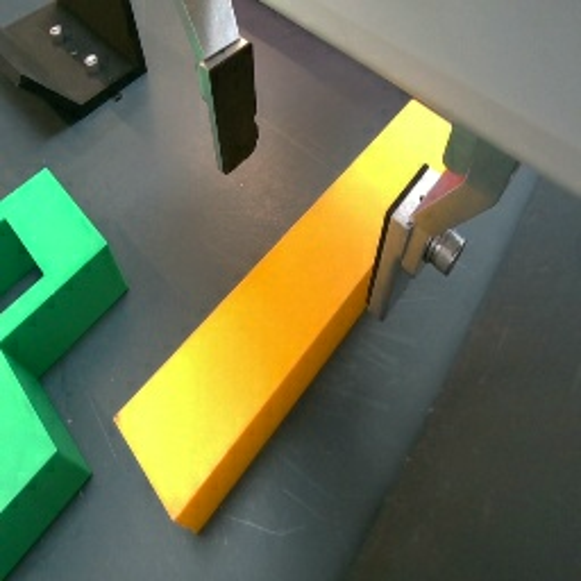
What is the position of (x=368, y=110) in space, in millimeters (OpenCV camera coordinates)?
(62, -100, 260)

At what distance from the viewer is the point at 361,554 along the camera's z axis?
0.450ft

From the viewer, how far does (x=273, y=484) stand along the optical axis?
15.4 centimetres

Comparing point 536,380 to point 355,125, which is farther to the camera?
point 355,125

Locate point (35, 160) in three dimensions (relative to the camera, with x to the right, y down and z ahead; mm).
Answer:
(-169, -67, 238)

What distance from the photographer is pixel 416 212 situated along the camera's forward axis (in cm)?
10.0

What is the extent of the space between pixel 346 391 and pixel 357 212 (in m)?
0.065

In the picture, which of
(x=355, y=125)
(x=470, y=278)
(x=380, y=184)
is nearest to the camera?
(x=380, y=184)

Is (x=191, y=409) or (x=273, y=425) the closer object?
(x=191, y=409)

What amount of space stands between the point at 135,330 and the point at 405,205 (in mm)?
144

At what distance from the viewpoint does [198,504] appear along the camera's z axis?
12.6cm

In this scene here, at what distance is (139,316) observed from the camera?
18.8 centimetres

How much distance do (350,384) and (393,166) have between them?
3.41 inches

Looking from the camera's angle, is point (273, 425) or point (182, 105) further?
point (182, 105)

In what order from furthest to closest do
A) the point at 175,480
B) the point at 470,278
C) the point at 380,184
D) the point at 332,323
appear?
1. the point at 470,278
2. the point at 380,184
3. the point at 332,323
4. the point at 175,480

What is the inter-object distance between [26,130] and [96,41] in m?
0.082

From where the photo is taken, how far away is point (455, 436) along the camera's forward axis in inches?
5.57

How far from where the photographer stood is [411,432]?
16.3cm

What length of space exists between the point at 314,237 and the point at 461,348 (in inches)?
3.46

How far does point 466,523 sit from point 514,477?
0.064ft

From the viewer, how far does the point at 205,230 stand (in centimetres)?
21.3

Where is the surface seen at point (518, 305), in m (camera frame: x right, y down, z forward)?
(0.110, 0.005, 0.164)

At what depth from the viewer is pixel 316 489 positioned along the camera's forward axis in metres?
0.153
